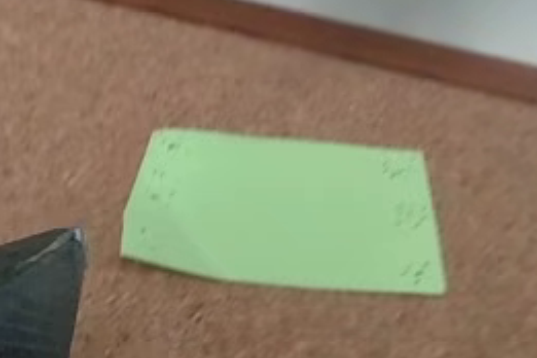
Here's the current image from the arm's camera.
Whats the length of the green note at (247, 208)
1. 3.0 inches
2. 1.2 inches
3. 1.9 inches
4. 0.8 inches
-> 1. 3.0 inches
